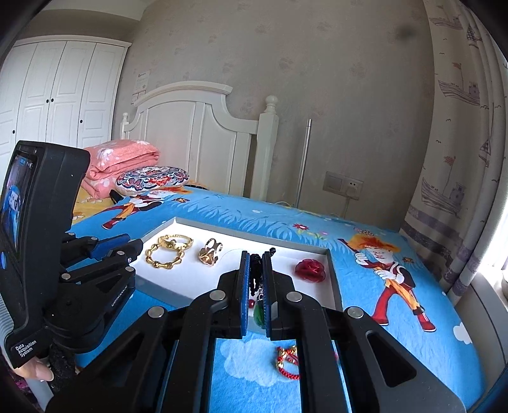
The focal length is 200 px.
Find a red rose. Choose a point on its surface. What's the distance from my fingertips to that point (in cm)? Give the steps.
Where the fingertips would meet: pixel (257, 264), depth ≈ 12.9 cm
Red rose: pixel (311, 270), depth ≈ 27.1 cm
Forward = object depth - fingertip depth = 27.1 - 12.9 = 14.2 cm
Right of the fingertips ≈ 8.1 cm
Down from the fingertips ≈ 5.2 cm
Distance = sqrt(forward^2 + right^2 + down^2) = sqrt(14.2^2 + 8.1^2 + 5.2^2) = 17.2 cm
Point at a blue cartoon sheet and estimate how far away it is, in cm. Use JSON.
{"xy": [381, 277], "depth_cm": 29.5}
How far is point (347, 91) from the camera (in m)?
0.694
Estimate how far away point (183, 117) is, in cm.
107.3
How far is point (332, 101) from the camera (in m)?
0.739
